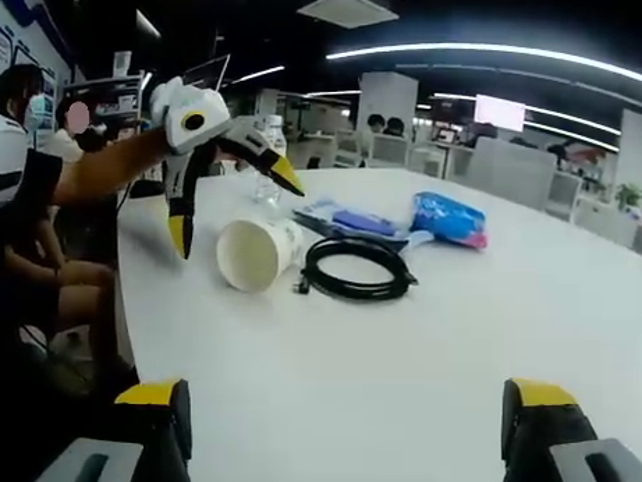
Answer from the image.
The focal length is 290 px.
<question>What distance separates the spot at x=151, y=137 from the camera?</question>
<answer>about 36.3cm</answer>
<question>For this image, is the camera closer to the spot at x=449, y=464 or not, when compared with the spot at x=92, y=166? Yes or no?</question>
<answer>yes</answer>
<question>Please determine how far apart the spot at x=177, y=110 and the spot at x=293, y=301 are.</question>
<answer>about 23.6cm</answer>
<question>How far from the spot at x=449, y=464 is the spot at x=151, y=137?</question>
<answer>about 49.5cm</answer>
<question>How far into the scene is the spot at x=177, y=110, counting from the camera?</question>
<answer>about 26.7cm</answer>
<question>the depth at the spot at x=315, y=418?</question>
<answer>about 15.8cm</answer>
<question>Of the spot at x=293, y=301 and the spot at x=495, y=477, which one is farther from the camera?</question>
<answer>the spot at x=293, y=301</answer>
<question>how far between the spot at x=495, y=477 and the spot at x=92, y=166</question>
<answer>about 59.3cm</answer>
